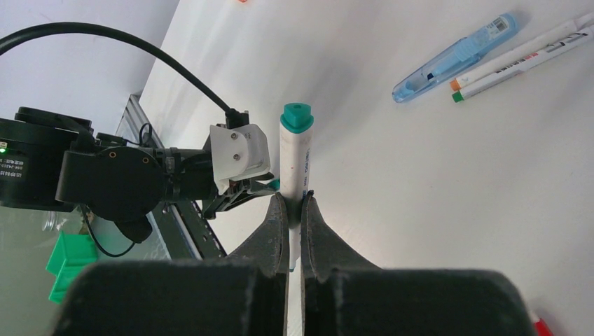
* **closer one (the spot at (491, 157), the spot at (57, 99)):** the spot at (491, 157)
* **camera proximity the spot at (539, 69) vs the spot at (414, 109):** the spot at (539, 69)
* **spatial distance the spot at (414, 109) to the spot at (539, 69):** 0.104 meters
* **distance camera to the spot at (477, 213):** 0.258 meters
* **range the spot at (57, 99) to the spot at (485, 56):** 0.948 meters
* **Euclidean distance the spot at (477, 213) to the spot at (491, 157):** 0.050 meters
* **the spot at (485, 56) range from camera:** 0.273 meters
